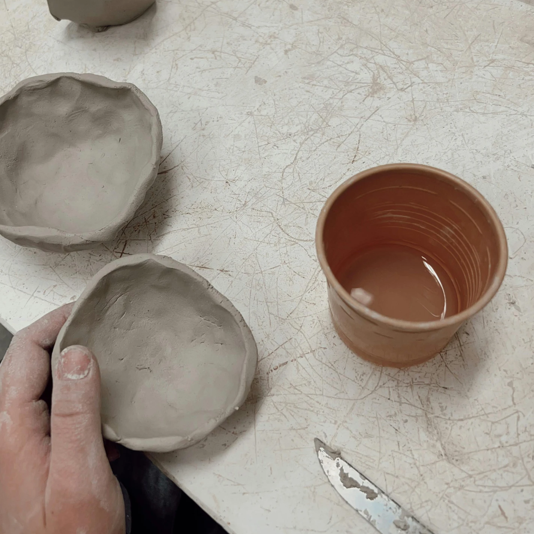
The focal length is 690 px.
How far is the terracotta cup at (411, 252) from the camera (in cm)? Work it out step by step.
Endpoints: (411, 163), (411, 366)
Actual span ≈ 8.6 cm
Apparent span = 366 − 163 = 203 px
Distance = focal length × actual span ÷ apparent span = 690 × 8.6 ÷ 203 = 29.2 cm
